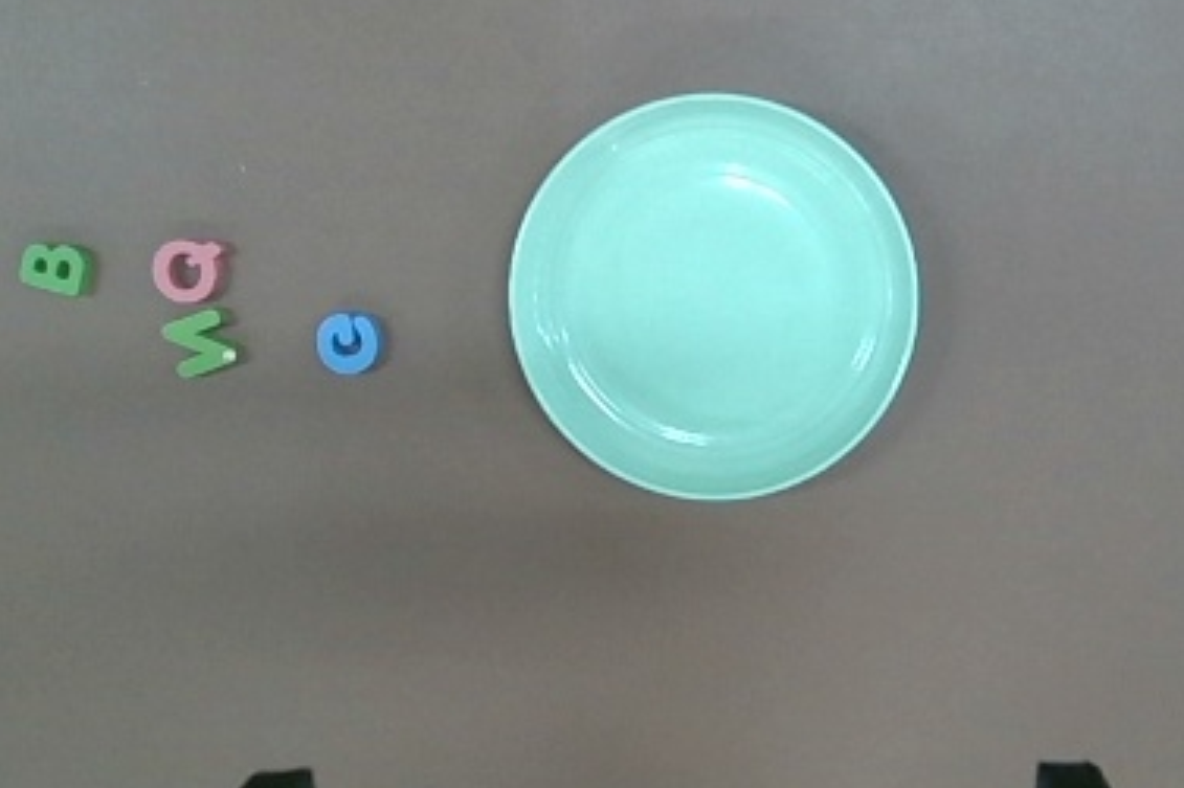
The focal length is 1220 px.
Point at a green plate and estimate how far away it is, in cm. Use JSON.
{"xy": [717, 296], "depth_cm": 60.9}
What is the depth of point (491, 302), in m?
0.615
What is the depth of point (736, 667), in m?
0.639
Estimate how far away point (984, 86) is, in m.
0.592
